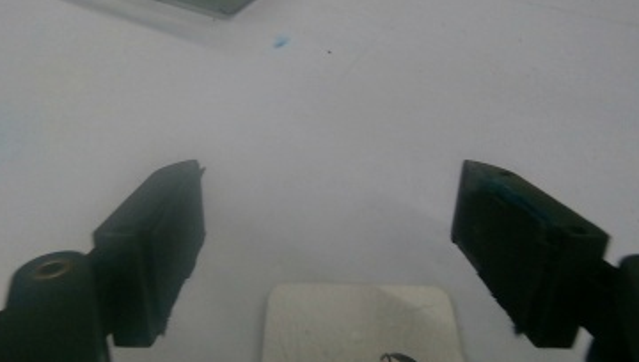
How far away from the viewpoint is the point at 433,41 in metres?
0.227

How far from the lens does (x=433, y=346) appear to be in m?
0.115

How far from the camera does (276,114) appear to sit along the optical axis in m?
0.183

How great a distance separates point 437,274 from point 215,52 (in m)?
0.165

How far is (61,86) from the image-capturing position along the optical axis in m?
0.193

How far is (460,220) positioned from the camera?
0.311 feet

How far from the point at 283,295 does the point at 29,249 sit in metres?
0.095

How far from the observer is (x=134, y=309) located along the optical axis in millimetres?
66

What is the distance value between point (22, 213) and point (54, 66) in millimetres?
102

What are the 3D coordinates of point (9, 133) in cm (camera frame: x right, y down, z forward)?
(-14.4, -2.2, 17.0)

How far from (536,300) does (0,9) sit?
334 millimetres

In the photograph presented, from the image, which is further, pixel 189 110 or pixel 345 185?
pixel 189 110

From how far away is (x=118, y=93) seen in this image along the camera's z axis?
0.625 feet

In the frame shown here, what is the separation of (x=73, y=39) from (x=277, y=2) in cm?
12.8

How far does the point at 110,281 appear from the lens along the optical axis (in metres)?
0.065

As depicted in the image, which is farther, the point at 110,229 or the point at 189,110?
the point at 189,110

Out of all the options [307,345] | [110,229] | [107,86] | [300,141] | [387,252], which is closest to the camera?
[110,229]

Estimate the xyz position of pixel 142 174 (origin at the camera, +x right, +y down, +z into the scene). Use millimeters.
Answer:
(-74, -3, 158)

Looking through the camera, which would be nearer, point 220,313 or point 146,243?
point 146,243

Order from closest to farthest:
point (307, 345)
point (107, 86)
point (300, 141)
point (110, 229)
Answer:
1. point (110, 229)
2. point (307, 345)
3. point (300, 141)
4. point (107, 86)

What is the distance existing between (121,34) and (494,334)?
0.244 m

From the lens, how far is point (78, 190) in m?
0.151

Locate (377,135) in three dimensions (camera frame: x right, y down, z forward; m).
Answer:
(0.026, -0.021, 0.176)
